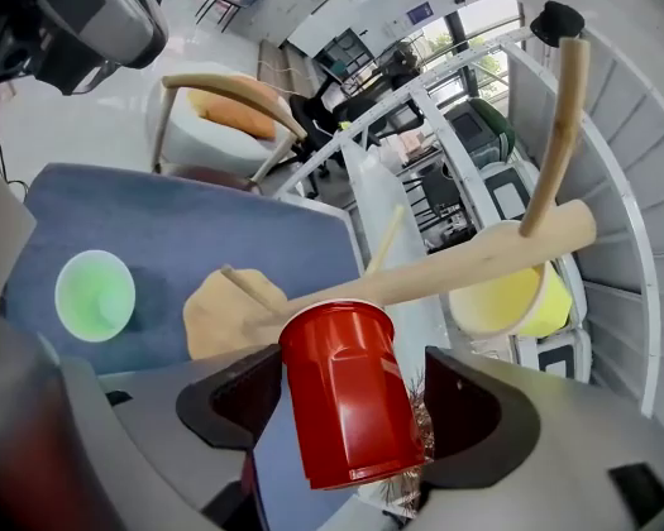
**Compare the depth of the surface at <345, 103> and the red cup at pixel <344, 388>. Which is farther? Reply in plain English.**
My answer is the surface at <345, 103>.

**Camera distance of the surface at <219, 280>? Reply in plain English.**
Looks like 246 millimetres.

**Report the depth value at the surface at <425, 225>. Reply in plain English.**
Roughly 2018 millimetres.

**Quick one: depth of the surface at <416, 116>? Reply in plain English.**
Maybe 1047 millimetres.

**whats closer to the camera the surface at <424, 144> or the surface at <338, 331>
Reply in plain English.**
The surface at <338, 331> is nearer the lens.

**how far the red cup at pixel <344, 388> from the surface at <219, 280>
Reply in plain English.**
roughly 229 millimetres

**what depth is the surface at <364, 299> at
Reply in plain English.**
I'd say 111 millimetres.

